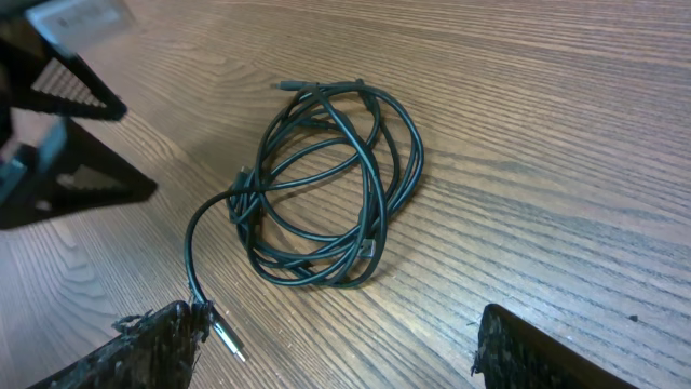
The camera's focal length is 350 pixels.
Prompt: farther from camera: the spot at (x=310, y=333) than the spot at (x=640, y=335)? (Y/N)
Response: Y.

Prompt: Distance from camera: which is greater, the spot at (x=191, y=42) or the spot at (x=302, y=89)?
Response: My answer is the spot at (x=191, y=42).

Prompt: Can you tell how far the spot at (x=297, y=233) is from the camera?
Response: The spot at (x=297, y=233) sits about 0.270 m away.

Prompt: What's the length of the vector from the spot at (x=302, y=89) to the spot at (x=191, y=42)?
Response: roughly 0.278 m

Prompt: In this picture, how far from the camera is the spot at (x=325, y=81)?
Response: It's about 0.341 m away.

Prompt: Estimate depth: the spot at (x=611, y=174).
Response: The spot at (x=611, y=174) sits about 0.204 m away.

